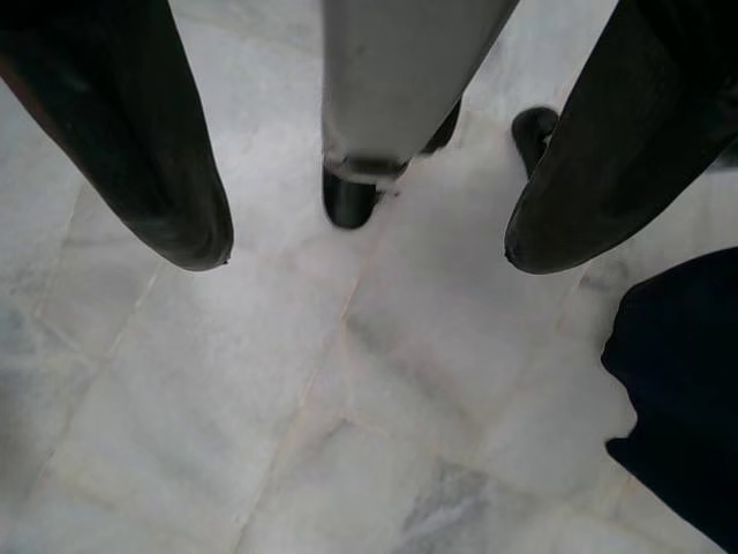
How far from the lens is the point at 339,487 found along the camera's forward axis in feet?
2.026

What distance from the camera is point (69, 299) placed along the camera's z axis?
595mm

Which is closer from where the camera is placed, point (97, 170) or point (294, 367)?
point (97, 170)

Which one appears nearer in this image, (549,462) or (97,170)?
(97,170)

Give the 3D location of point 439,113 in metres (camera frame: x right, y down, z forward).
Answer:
(0.031, -0.075, 0.198)

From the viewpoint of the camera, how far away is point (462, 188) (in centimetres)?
60.7

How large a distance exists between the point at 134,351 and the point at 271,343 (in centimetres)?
17.8

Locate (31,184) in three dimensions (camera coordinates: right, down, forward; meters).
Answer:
(-0.434, -0.133, 0.594)

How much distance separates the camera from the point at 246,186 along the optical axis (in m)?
0.597

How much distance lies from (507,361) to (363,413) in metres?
0.210

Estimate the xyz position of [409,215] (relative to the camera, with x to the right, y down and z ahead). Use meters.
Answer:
(0.057, -0.094, 0.608)

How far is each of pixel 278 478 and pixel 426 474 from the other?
0.649ft

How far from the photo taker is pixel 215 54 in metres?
0.581

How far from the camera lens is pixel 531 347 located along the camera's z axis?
635mm

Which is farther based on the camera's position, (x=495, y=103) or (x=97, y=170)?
(x=495, y=103)

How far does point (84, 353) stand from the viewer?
1.957ft

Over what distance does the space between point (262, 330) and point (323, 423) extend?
148mm

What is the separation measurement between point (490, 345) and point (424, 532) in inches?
10.57

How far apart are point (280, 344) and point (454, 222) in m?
0.281

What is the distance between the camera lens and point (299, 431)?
0.615m

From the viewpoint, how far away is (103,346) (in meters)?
0.597
